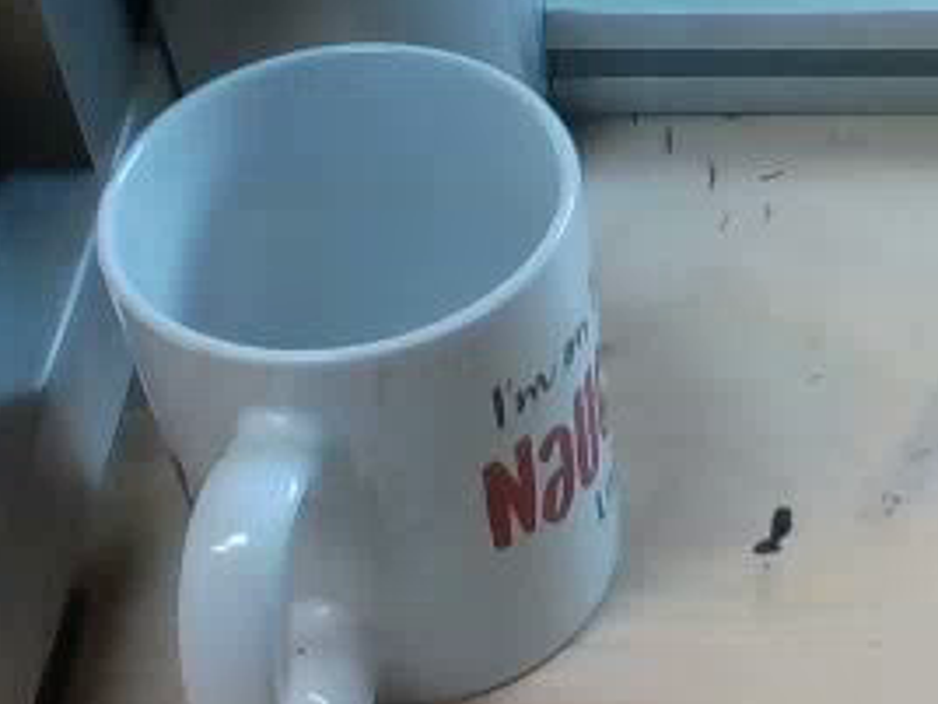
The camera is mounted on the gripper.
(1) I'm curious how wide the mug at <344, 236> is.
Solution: 7.4cm
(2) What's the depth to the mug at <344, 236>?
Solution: 41.1cm
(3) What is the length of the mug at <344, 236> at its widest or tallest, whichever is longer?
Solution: 12.2cm
